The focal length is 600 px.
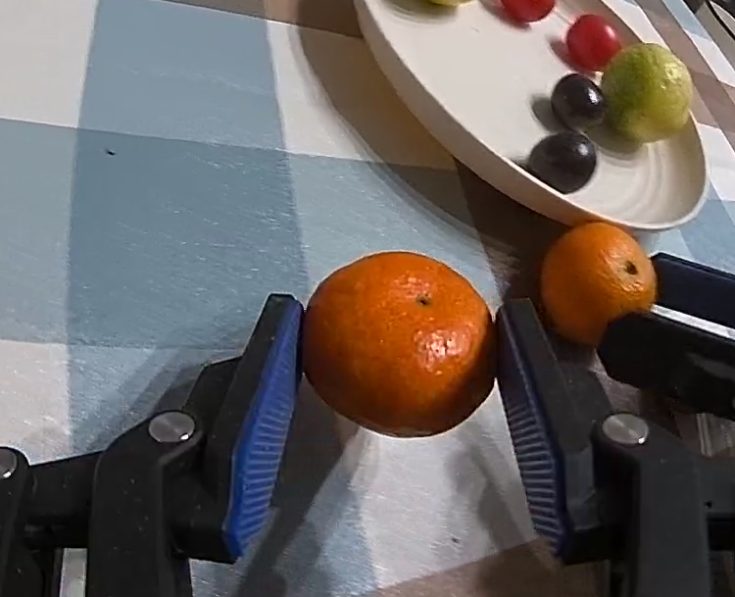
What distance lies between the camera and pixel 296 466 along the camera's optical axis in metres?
0.14

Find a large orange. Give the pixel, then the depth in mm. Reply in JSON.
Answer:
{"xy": [399, 343], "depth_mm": 114}

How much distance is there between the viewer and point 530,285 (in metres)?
0.20

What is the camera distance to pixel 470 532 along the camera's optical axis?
15.3cm

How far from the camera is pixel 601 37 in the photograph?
277 mm

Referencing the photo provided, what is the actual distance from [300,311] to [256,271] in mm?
39

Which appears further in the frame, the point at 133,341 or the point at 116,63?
the point at 116,63

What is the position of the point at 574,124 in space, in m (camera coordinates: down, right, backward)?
(-0.074, 0.090, -0.244)

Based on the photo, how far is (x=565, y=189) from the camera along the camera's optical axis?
0.698 feet

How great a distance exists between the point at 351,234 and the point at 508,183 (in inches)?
2.16

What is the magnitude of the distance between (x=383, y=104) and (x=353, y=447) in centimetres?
12.7

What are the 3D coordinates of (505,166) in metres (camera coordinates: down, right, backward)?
(-0.041, 0.044, -0.184)

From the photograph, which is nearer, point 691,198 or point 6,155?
point 6,155

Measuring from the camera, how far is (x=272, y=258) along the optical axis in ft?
0.54

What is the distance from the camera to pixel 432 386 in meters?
0.11

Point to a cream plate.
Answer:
[416,73]

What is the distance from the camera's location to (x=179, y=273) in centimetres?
15.1

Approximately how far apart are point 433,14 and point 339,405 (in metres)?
0.20

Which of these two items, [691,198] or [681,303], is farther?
[691,198]
